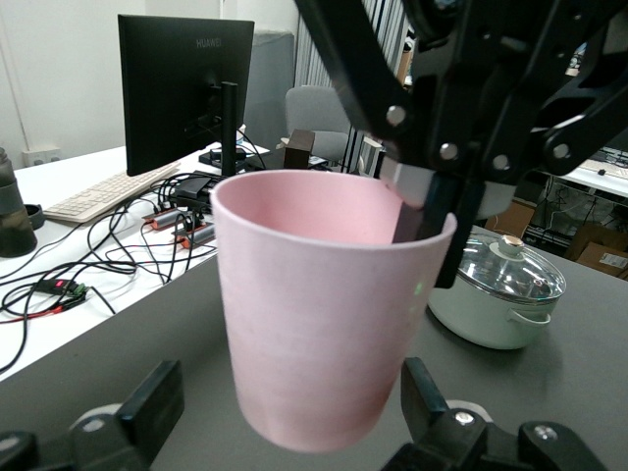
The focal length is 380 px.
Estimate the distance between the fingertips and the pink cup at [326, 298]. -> The pink cup at [326, 298] is 74 millimetres away.
